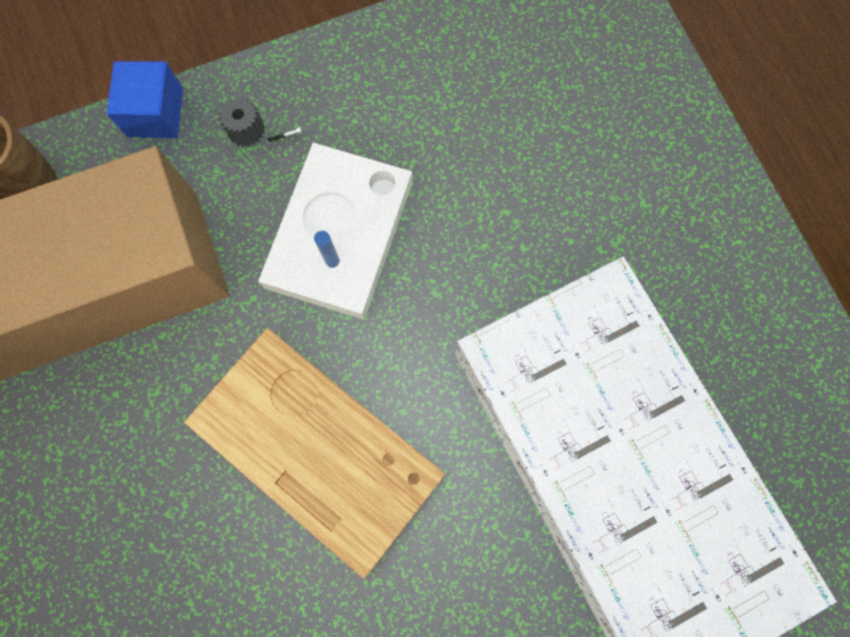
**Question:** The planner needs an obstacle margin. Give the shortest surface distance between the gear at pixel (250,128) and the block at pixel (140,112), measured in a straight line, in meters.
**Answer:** 0.037

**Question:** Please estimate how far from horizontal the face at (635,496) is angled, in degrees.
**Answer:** 0

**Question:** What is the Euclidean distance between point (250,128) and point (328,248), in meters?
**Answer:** 0.128

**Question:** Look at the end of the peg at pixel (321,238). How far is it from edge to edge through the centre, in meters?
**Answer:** 0.011

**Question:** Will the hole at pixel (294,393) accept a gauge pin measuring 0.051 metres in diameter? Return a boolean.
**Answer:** false

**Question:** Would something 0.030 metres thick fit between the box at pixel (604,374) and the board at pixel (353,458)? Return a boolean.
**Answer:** true

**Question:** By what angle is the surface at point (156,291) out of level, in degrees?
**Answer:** 90

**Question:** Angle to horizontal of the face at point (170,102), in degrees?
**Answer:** 90

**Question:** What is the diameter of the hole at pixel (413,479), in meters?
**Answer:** 0.008

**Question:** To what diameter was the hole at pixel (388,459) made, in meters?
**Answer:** 0.008

